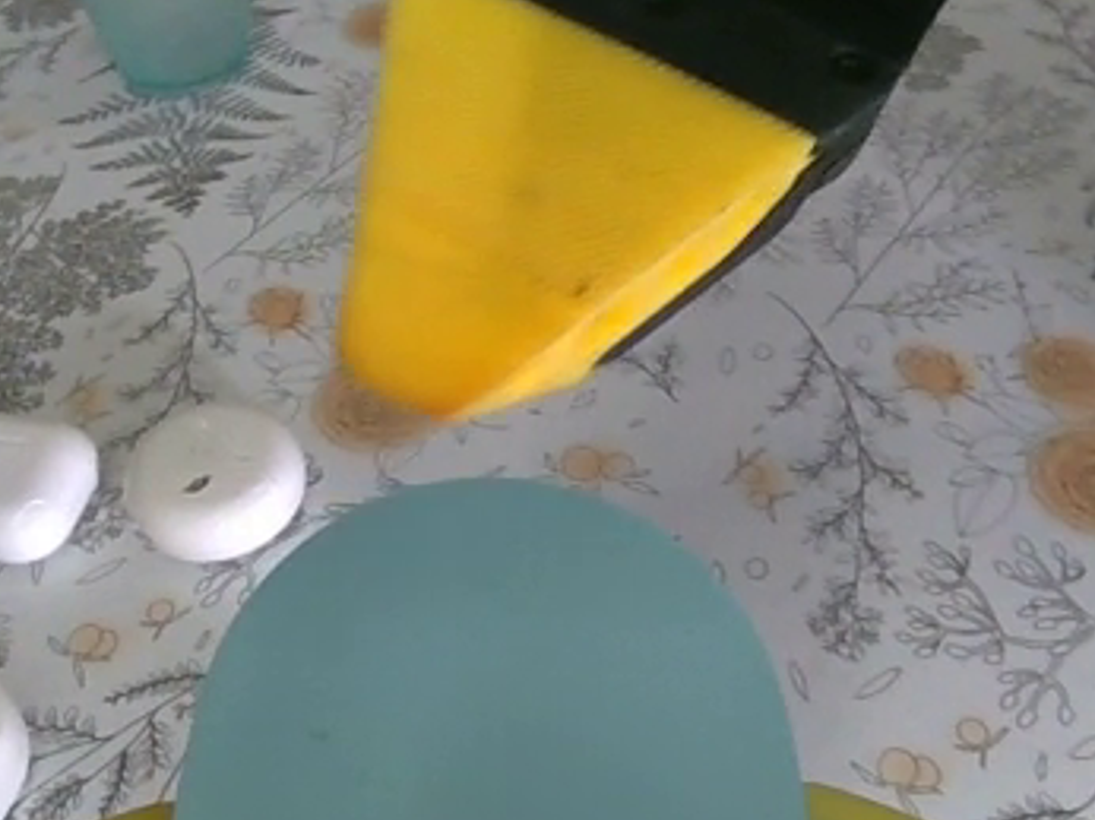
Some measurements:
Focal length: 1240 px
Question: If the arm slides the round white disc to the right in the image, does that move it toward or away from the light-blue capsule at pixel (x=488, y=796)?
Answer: Toward.

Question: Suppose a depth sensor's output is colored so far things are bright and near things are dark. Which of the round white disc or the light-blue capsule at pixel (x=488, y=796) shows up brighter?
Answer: The round white disc.

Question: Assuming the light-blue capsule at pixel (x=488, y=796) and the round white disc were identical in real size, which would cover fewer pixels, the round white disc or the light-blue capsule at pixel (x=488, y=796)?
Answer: The round white disc.

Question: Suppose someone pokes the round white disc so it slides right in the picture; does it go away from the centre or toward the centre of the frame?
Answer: Toward the centre.

